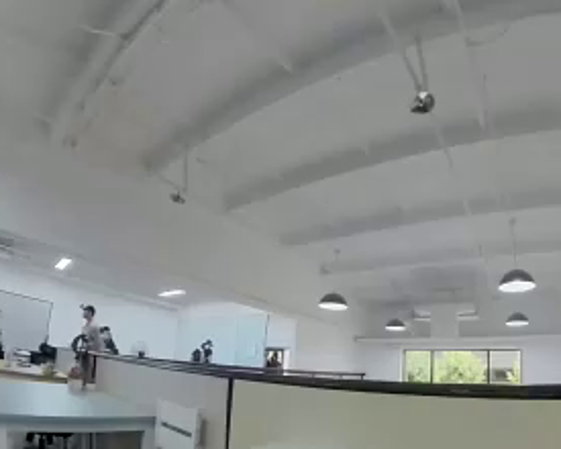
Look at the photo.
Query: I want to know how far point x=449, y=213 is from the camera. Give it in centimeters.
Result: The depth is 404.6 centimeters.
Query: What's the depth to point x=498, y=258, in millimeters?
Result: Point x=498, y=258 sits about 4550 millimeters away.
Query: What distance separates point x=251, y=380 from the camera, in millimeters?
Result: Roughly 1125 millimeters from the viewpoint.
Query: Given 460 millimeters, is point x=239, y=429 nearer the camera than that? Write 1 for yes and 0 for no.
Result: 0
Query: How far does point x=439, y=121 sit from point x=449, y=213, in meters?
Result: About 1.520 meters.
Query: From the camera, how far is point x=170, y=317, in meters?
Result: Point x=170, y=317 sits about 5.569 meters away.
